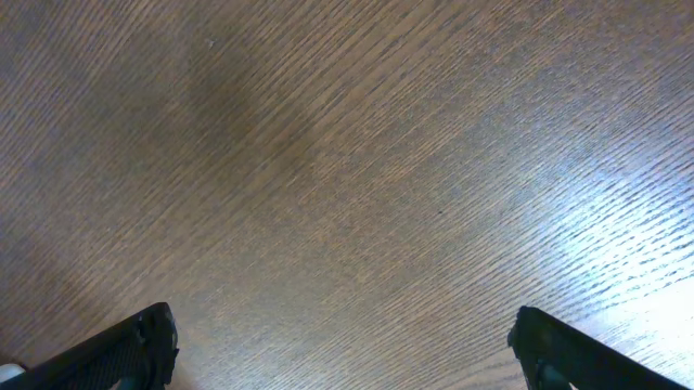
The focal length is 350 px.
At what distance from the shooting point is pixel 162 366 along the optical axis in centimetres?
8.8

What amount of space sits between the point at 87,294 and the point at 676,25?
0.335 m

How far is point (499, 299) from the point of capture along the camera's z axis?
190 mm

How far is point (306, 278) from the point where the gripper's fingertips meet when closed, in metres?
0.105

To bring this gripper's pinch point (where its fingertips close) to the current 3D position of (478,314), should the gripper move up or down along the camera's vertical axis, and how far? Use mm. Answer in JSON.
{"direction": "down", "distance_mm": 32}

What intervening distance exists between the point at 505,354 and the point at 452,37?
0.565ft

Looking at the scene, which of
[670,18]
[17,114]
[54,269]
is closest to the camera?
[670,18]

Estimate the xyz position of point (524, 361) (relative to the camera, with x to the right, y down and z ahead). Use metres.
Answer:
(0.047, 0.043, 0.090)

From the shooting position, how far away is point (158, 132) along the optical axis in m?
0.184

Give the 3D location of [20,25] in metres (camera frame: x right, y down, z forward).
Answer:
(-0.163, -0.085, 0.177)

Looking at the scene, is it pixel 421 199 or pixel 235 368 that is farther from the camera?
pixel 235 368

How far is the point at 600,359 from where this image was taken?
0.065 meters

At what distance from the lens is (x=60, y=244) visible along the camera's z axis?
0.678 feet

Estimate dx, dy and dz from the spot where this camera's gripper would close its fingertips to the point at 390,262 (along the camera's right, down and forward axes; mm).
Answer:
(26, 2, 95)

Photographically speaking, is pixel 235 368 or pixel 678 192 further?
pixel 235 368

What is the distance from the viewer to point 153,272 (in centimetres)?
20.6

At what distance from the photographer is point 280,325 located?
206 millimetres

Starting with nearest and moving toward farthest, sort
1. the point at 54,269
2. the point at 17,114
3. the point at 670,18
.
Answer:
the point at 670,18
the point at 17,114
the point at 54,269

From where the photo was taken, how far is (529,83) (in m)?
0.162

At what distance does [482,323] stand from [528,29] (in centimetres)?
15.0

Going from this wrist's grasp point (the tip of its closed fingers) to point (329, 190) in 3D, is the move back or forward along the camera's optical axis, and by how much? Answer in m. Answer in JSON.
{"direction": "forward", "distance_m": 0.088}

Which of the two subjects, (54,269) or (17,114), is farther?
(54,269)

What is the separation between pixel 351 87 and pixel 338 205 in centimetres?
6.0

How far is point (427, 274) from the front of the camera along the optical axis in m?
0.190

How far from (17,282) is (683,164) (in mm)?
373

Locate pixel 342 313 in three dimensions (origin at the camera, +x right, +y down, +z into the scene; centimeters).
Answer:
(-0.1, 6.9, 20.1)

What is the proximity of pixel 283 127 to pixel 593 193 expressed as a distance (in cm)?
15.7
